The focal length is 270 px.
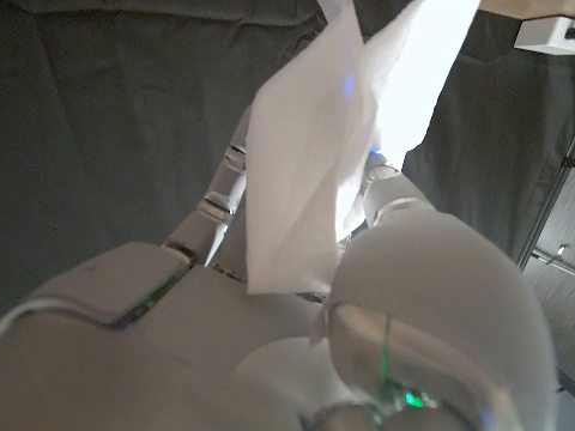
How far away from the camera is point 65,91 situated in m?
0.40

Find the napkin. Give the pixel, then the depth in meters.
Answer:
(316, 168), 0.087 meters

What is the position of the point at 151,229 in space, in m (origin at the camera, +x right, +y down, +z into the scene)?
(-0.256, 0.025, 0.507)

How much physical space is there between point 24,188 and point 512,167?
1.03m

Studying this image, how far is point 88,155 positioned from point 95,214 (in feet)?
0.32

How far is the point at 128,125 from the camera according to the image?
1.414ft

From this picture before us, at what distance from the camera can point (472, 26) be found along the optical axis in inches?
20.42

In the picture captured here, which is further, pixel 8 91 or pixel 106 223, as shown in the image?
pixel 106 223

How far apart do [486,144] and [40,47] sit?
84.8cm

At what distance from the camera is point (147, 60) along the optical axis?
1.323ft

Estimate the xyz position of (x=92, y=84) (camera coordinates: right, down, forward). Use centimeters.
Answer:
(-28.3, -17.6, 40.0)

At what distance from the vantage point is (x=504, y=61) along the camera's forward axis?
1.849 ft

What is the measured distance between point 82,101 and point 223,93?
20.4 centimetres

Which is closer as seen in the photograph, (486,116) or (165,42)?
(165,42)

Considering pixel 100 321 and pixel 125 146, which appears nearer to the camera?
pixel 100 321

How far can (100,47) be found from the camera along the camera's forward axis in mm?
385

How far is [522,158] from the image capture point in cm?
67.8

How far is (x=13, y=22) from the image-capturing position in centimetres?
35.7
